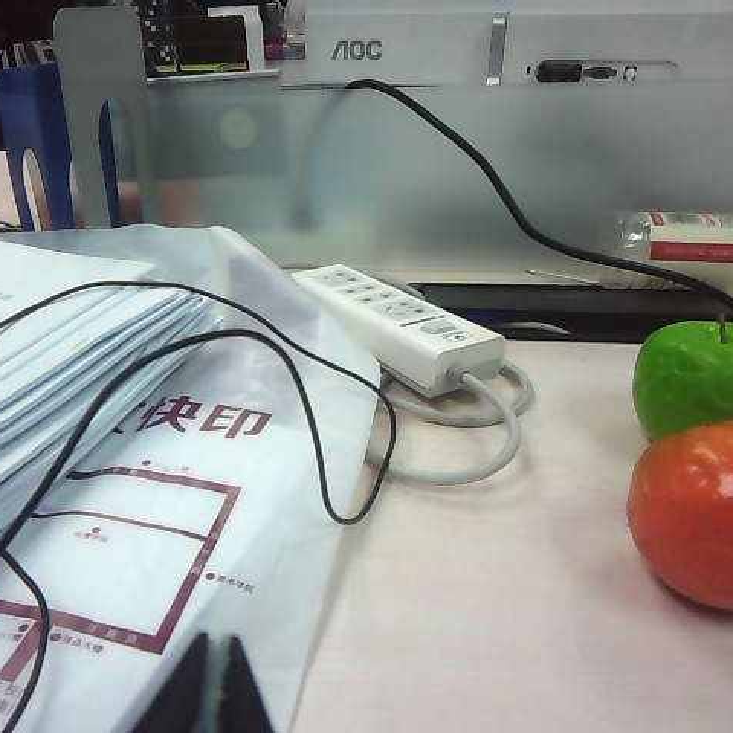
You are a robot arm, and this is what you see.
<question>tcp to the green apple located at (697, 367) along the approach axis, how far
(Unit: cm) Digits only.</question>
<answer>25.1</answer>
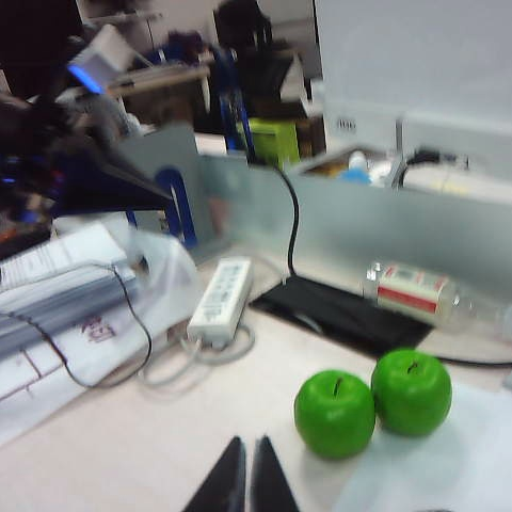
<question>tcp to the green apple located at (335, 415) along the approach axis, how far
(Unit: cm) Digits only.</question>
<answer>24.2</answer>
